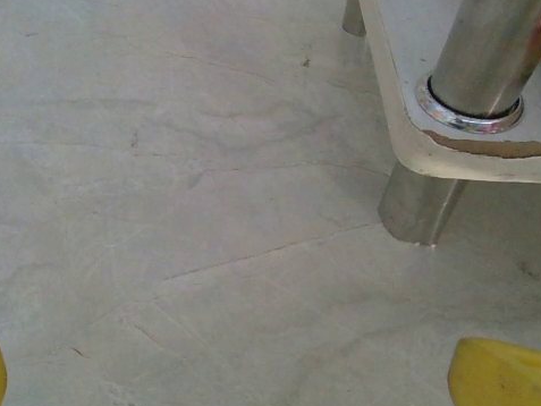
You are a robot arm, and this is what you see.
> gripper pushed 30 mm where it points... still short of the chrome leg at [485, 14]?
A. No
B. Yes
B
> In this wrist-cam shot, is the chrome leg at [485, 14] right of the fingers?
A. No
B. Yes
B
